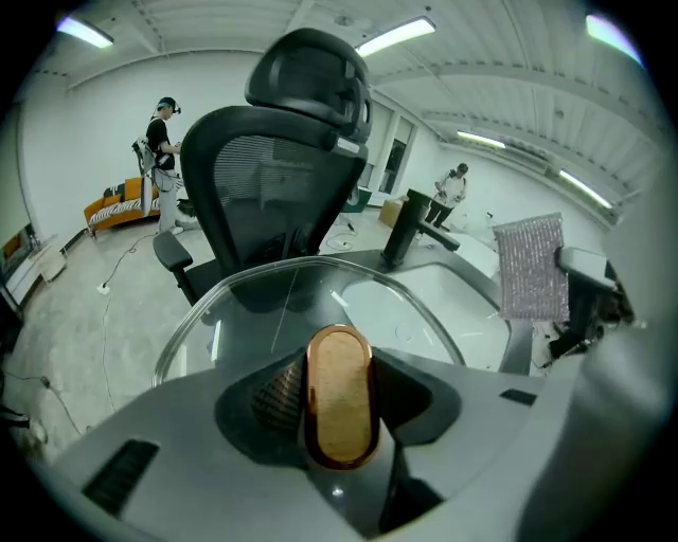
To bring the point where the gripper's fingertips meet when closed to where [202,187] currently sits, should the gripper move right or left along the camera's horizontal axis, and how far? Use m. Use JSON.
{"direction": "left", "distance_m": 0.183}

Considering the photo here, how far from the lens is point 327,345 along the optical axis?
95 mm

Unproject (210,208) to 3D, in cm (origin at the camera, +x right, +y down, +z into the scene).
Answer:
(-18.3, -8.6, 18.0)

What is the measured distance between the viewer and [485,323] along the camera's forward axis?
0.964 ft

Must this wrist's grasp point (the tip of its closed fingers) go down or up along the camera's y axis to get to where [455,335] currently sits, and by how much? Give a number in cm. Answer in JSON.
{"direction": "down", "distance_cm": 7.2}

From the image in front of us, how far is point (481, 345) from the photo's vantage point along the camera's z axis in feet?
0.772

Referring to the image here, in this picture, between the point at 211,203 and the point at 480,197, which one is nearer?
the point at 211,203

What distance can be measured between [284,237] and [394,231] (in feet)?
0.972

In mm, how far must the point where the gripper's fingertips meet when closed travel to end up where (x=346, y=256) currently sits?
276

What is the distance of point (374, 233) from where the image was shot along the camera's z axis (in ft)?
8.616

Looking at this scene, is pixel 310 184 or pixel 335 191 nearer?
pixel 310 184

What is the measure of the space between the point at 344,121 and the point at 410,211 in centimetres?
22.6

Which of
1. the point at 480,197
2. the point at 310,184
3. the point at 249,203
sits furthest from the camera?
the point at 480,197

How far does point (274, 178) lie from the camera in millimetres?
238

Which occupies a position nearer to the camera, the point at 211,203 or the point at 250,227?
the point at 211,203

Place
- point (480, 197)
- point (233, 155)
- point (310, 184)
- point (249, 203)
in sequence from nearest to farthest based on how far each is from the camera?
point (233, 155), point (249, 203), point (310, 184), point (480, 197)

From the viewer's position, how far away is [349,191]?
1.672ft

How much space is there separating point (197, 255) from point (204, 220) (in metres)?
1.698

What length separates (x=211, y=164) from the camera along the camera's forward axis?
140mm

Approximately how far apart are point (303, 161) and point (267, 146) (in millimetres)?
85

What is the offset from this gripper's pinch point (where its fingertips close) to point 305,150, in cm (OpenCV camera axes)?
(-6.7, -25.5, 12.3)

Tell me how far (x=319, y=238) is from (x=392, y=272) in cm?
34.7

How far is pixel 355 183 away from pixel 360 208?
310.4 centimetres

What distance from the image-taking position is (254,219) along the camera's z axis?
0.902 feet

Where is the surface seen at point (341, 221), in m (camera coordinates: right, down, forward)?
(0.023, -0.835, 2.745)

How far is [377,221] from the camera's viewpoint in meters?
3.216

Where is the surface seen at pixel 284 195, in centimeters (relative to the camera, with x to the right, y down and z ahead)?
(-11.2, -14.9, 29.5)
